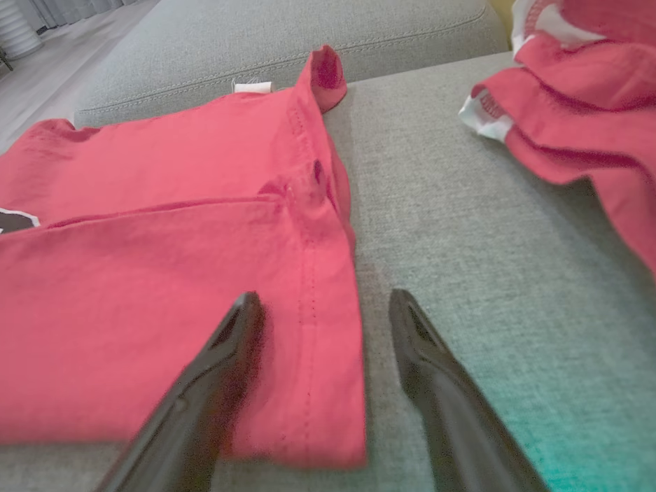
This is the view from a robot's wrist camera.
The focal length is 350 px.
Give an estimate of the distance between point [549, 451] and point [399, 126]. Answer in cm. Around 14.3 centimeters.
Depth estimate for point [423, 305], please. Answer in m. That's 0.098 meters.
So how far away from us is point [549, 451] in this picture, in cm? 7.0 centimeters or so.
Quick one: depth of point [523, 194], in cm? Estimated at 12.2 centimeters.
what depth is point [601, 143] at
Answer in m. Its depth is about 0.093 meters.
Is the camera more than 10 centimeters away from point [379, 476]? nope
